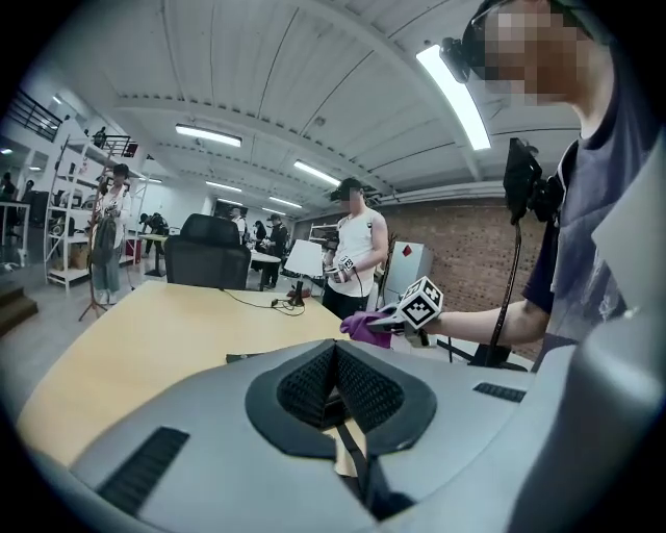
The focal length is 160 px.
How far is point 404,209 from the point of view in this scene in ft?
10.639

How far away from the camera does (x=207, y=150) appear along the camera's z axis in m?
2.640

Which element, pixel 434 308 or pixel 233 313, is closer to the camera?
pixel 434 308

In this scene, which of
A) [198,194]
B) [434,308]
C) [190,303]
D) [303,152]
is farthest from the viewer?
[198,194]

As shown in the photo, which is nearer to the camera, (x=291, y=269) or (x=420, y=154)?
(x=291, y=269)

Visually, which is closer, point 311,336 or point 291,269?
point 311,336

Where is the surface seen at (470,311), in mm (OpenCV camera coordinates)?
(2131, 724, 1944)

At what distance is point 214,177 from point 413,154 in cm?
576.6

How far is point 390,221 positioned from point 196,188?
6.184 meters

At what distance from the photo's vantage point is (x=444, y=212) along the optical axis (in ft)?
8.165

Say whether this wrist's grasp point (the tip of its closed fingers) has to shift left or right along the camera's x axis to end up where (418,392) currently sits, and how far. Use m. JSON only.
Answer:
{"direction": "right", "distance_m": 0.027}

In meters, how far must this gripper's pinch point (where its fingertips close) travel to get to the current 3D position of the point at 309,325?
0.620

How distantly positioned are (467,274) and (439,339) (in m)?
1.176

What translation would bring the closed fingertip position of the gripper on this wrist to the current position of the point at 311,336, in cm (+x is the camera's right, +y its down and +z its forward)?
(-9.6, 22.7, 47.3)

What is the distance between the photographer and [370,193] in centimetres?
368.5

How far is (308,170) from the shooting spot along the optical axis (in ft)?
8.892

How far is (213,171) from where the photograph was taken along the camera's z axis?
3723mm

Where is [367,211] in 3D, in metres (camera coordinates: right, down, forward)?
(0.239, -0.382, 1.070)

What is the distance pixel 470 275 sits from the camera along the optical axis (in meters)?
2.032

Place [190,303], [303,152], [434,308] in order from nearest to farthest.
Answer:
1. [434,308]
2. [190,303]
3. [303,152]

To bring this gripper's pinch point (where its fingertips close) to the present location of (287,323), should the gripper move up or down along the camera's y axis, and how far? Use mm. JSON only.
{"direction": "down", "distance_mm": 198}

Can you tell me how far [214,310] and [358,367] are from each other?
70.9cm

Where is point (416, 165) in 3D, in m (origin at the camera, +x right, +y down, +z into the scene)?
(1.464, -1.786, 2.323)

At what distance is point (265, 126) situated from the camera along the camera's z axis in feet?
6.110

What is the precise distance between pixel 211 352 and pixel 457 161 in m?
3.322

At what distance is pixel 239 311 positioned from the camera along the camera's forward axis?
61.9cm

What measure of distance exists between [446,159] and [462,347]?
298.9cm
